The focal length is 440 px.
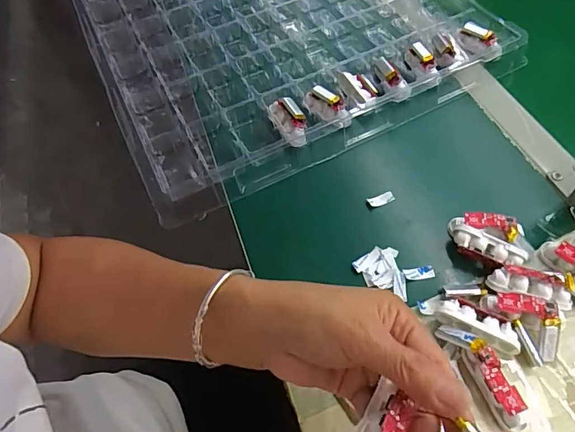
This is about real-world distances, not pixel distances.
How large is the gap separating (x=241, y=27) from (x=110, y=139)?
44.70 inches

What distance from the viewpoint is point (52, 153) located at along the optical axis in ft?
5.101

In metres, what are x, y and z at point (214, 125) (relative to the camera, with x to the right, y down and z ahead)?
(-0.080, -0.103, 0.479)

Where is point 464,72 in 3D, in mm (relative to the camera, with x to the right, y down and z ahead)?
(208, -170, 489)

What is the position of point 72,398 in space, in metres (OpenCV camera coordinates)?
(-0.187, 0.156, 0.410)

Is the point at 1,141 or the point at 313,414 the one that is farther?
the point at 1,141

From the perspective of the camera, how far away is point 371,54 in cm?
50.6

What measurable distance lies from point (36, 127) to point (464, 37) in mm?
1517

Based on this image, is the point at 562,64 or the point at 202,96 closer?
the point at 202,96

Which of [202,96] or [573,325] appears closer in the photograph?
[573,325]

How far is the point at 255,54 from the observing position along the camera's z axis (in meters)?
0.532

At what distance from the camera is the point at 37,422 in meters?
0.284

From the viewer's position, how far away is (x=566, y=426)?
318mm

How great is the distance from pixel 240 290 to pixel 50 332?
6.23 inches

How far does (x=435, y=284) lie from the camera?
37.8 centimetres

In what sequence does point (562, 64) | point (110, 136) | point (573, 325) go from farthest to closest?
point (110, 136), point (562, 64), point (573, 325)

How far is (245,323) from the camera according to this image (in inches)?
10.48

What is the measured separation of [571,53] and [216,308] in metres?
1.095

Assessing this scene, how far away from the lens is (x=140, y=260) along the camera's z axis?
0.338 metres

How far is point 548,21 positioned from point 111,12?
956 mm

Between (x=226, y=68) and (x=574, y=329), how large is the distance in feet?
1.447

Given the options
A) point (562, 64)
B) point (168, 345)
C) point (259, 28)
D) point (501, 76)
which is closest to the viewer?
point (168, 345)

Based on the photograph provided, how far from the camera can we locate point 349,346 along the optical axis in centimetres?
24.2
